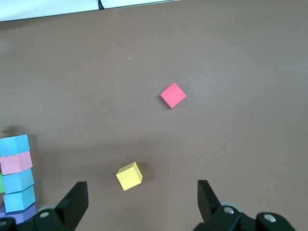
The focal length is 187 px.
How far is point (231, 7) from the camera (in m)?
0.629
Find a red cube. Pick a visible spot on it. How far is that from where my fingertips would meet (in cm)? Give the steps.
Where the fingertips would meet: pixel (142, 184), depth ≈ 16.4 cm
Red cube: pixel (173, 94), depth ≈ 59.0 cm
Ahead = object depth - fingertip depth = 59.0 - 16.4 = 42.6 cm
Right of the fingertips ≈ 6.9 cm
Down from the fingertips ≈ -12.8 cm
Distance = sqrt(ahead^2 + right^2 + down^2) = sqrt(42.6^2 + 6.9^2 + (-12.8)^2) = 45.0 cm
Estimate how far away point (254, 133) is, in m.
0.641
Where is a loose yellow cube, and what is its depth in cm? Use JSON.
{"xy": [128, 176], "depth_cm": 60.0}
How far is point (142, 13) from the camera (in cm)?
64.1
